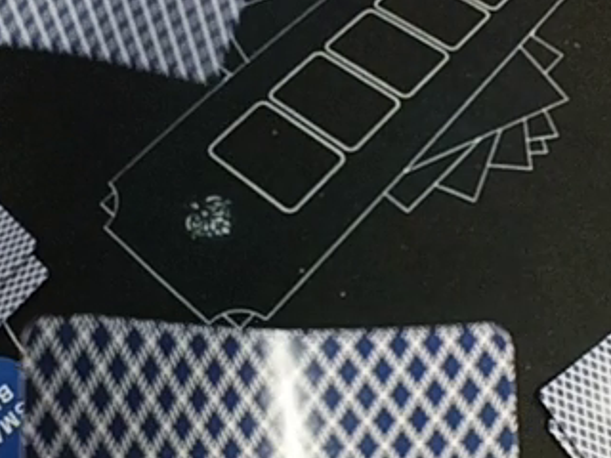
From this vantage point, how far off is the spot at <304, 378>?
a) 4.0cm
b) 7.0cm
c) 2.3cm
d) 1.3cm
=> b
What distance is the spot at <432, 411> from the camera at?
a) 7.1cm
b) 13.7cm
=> a
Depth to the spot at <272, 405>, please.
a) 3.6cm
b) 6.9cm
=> b
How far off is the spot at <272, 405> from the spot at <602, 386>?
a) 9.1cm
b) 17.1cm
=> b
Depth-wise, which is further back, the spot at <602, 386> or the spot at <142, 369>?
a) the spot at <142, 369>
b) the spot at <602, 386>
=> b
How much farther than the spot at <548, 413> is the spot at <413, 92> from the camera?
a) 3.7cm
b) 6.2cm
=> b
